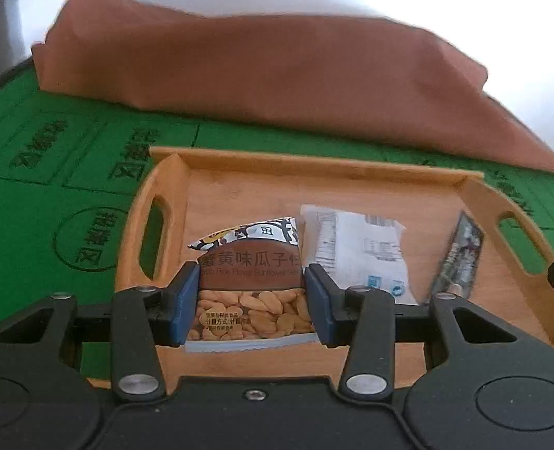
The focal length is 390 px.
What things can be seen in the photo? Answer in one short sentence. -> There is a wooden tray holding a brown snack packet, a white packet and a slim dark packet, on a green mat with a reddish-brown sheet of material behind it.
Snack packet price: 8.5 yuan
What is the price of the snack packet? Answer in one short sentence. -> The snack packet costs 8.5 yuan.
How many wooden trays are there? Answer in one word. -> One
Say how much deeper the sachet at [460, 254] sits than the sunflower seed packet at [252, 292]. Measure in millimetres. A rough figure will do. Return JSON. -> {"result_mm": 167}
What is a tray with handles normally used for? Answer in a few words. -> Carrying and serving items
